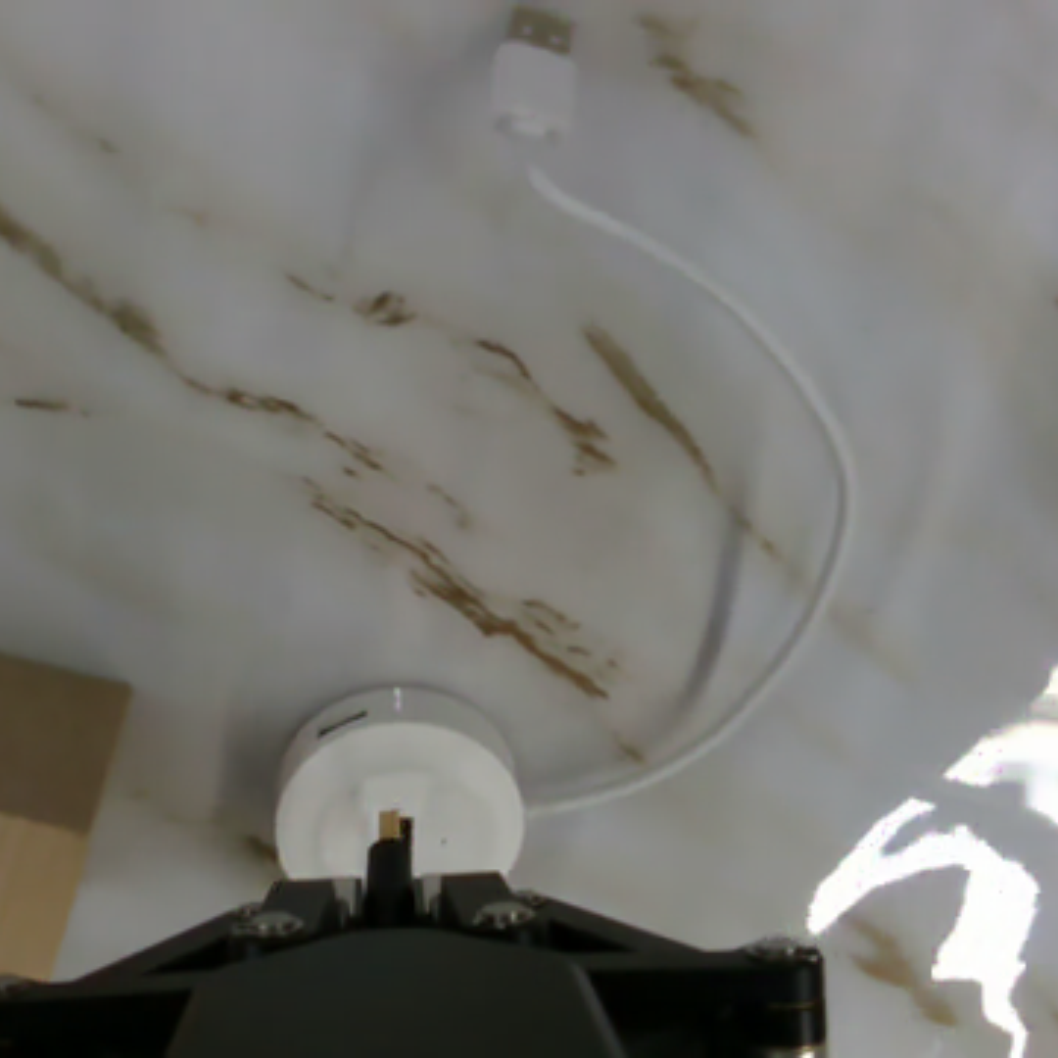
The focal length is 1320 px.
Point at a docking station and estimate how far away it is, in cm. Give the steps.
Pixel: (392, 780)
Edge pixels: (281, 785), (516, 776)
Apparent size = √((516 − 281)² + (785 − 776)²) = 235 px
Actual size ≈ 5.5 cm
Distance from the camera = focal length × actual size ÷ apparent size = 1320 × 5.5 ÷ 235 = 30.9 cm
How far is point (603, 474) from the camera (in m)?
0.300
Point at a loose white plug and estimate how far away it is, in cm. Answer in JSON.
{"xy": [539, 69], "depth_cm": 25.8}
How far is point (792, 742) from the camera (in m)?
0.332
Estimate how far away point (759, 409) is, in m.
0.296
